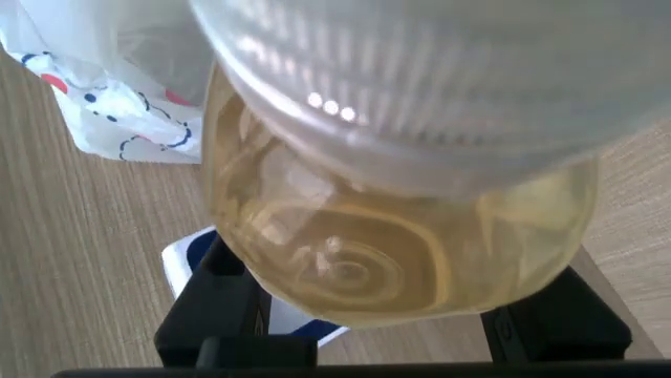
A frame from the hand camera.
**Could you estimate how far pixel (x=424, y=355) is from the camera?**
about 10.3 inches

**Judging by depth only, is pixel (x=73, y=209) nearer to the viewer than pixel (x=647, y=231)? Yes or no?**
yes

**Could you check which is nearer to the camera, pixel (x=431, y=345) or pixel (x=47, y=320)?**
pixel (x=47, y=320)

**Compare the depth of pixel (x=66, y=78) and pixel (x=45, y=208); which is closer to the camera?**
pixel (x=66, y=78)

